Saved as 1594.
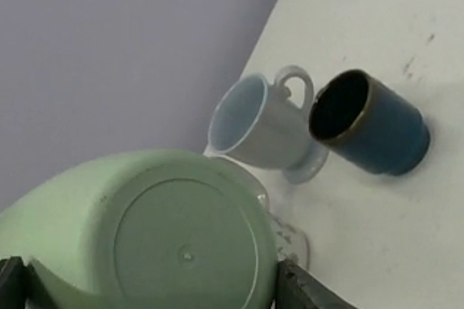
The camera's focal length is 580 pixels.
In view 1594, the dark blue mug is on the right.
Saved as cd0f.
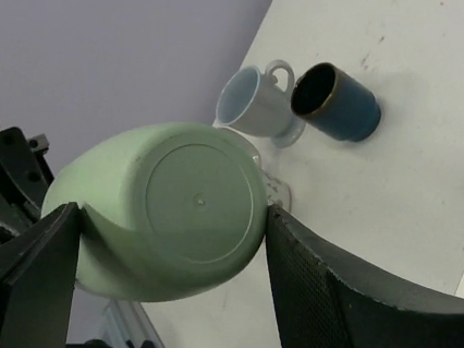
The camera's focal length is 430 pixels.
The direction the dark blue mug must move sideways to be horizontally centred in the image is left.
